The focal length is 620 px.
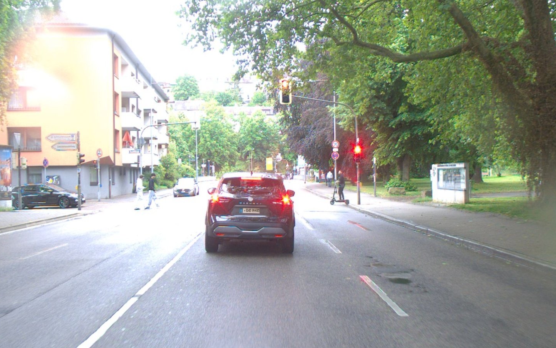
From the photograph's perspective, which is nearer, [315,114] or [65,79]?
[65,79]

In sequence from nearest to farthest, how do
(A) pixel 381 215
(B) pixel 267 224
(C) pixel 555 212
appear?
(B) pixel 267 224 < (C) pixel 555 212 < (A) pixel 381 215

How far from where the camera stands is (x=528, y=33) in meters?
21.0

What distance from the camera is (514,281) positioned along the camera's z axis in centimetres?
956

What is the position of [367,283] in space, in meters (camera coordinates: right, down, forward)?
(1.33, 1.54, 9.24)

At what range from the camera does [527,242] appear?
1366 cm

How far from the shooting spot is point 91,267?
10622 mm

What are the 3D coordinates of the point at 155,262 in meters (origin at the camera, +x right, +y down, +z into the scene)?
(-2.23, 1.53, 11.29)

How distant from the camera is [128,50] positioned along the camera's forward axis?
52.6 metres

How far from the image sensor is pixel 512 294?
28.0 ft

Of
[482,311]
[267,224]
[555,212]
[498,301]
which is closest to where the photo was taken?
[482,311]

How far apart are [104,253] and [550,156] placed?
50.8ft

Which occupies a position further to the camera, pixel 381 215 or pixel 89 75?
pixel 89 75

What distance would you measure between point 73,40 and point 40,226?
25.5 m

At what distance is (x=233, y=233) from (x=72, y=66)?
36334 mm

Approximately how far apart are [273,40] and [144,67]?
129 ft

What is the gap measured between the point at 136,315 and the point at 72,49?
4110 cm

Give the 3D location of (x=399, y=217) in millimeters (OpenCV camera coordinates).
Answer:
(4529, 1551, 23289)

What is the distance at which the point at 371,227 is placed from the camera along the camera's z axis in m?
20.1

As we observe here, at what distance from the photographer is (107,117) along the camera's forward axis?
44829 mm

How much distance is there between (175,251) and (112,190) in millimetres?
35674

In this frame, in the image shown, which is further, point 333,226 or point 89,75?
point 89,75

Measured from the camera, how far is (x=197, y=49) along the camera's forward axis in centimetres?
2137
